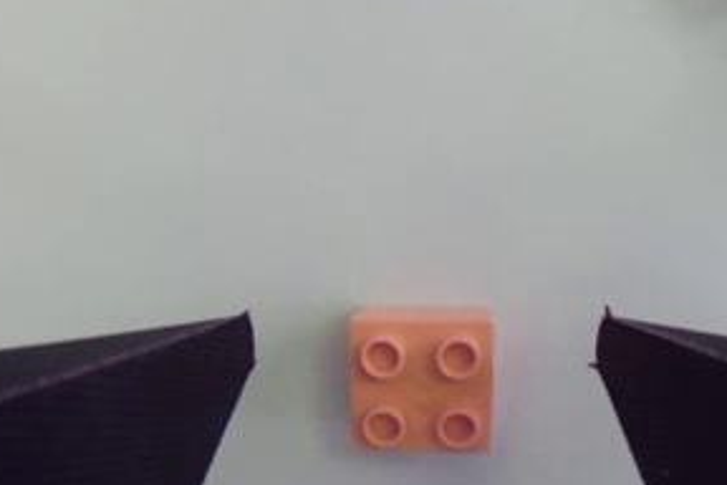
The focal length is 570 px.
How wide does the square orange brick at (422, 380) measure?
0.031 m.
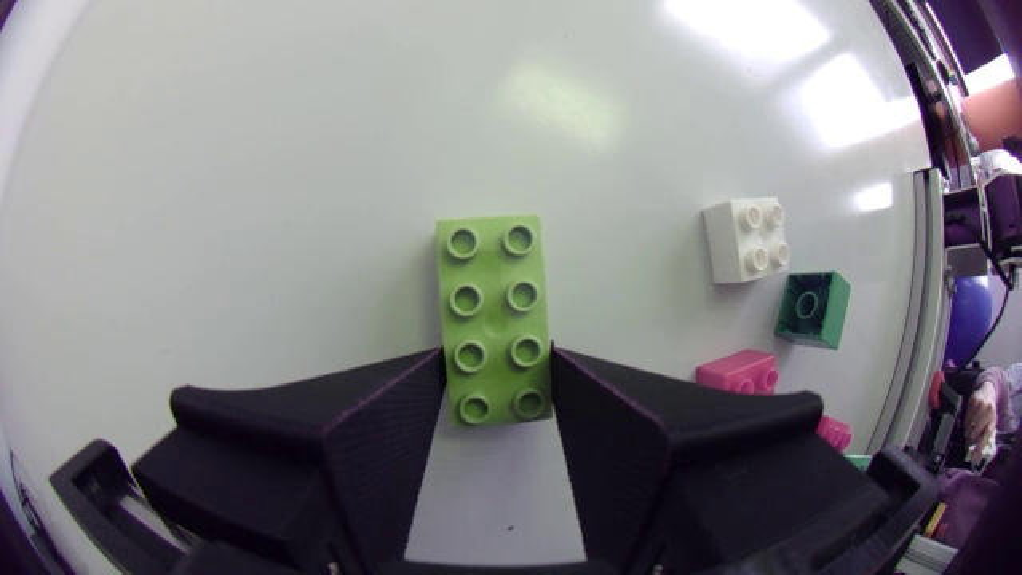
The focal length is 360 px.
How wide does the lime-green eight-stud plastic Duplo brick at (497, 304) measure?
0.030 m.
